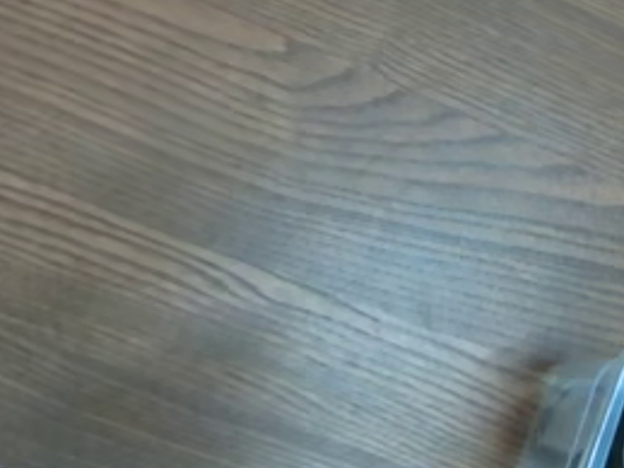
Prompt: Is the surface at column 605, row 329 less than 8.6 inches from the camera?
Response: No

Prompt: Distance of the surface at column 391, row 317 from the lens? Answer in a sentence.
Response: The camera is 16.6 inches from the surface at column 391, row 317.

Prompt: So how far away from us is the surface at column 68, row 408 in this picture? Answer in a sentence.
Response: The camera is 15.7 inches from the surface at column 68, row 408.

